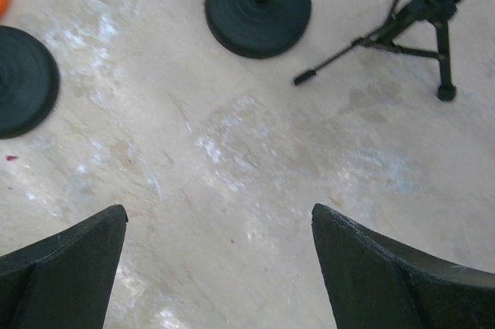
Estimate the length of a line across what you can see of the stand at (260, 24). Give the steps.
Actual size ≈ 10.0 cm
Opposite edges: (208, 24), (307, 24)
Size in pixels = 307 - 208 = 99 px
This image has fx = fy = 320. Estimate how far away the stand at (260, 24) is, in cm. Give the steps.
Depth = focal length × actual size / size in pixels = 320 × 10.0 / 99 = 32.3 cm
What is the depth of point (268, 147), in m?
0.326
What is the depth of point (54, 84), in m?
0.311
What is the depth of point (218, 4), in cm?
32.0
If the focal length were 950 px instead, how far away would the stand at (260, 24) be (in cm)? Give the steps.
Depth = focal length × actual size / size in pixels = 950 × 10.0 / 99 = 96.0 cm
